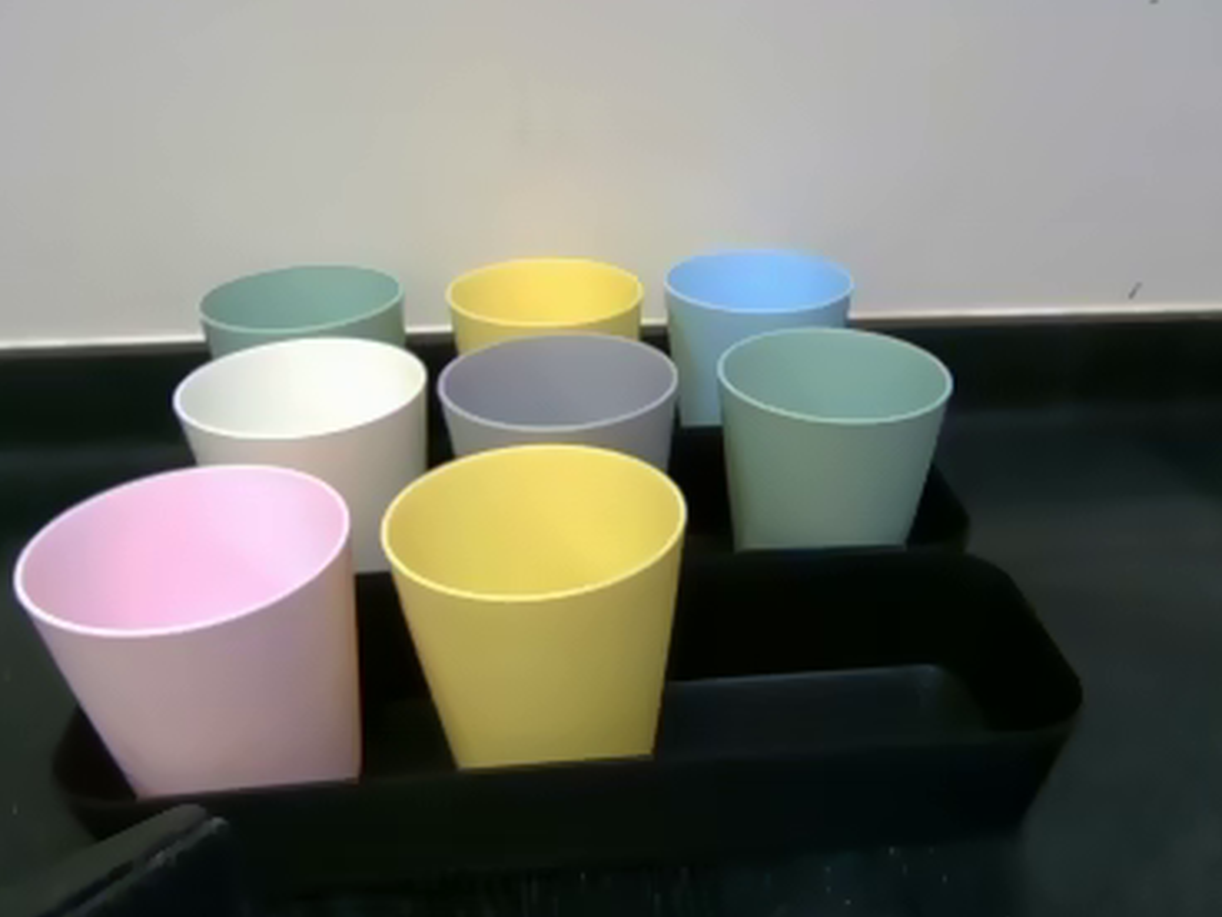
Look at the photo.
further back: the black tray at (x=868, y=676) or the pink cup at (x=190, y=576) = black tray
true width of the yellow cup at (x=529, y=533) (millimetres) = 63
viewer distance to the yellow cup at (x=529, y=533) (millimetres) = 299
